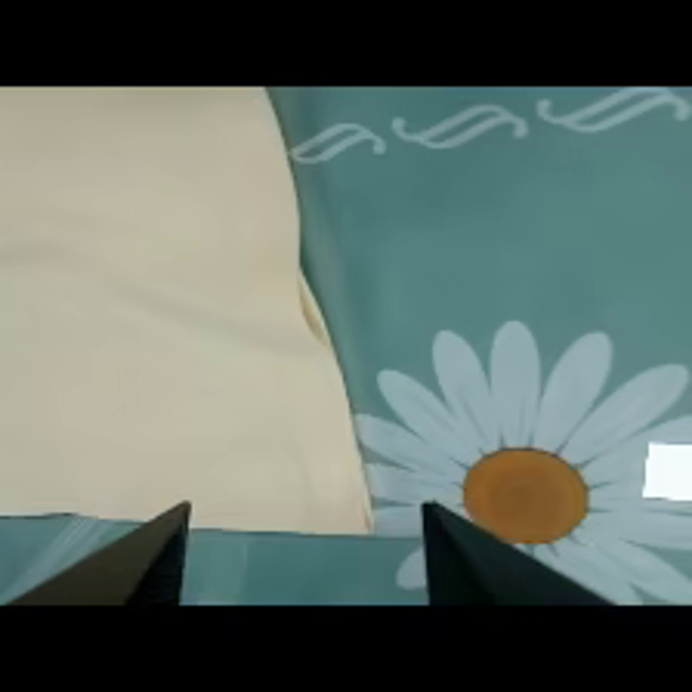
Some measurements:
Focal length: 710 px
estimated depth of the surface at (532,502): 241mm
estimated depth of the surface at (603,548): 242mm
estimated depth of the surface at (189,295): 243mm
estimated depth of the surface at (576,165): 183mm
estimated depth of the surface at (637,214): 184mm
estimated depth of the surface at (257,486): 280mm
